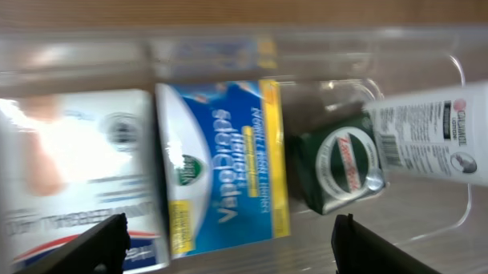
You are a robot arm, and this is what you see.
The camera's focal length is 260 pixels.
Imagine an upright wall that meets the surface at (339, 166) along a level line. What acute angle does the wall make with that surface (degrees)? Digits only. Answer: 86
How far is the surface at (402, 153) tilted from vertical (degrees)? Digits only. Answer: 5
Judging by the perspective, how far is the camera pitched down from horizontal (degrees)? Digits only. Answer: 73
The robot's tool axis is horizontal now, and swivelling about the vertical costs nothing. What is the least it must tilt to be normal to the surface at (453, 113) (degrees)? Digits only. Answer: 11
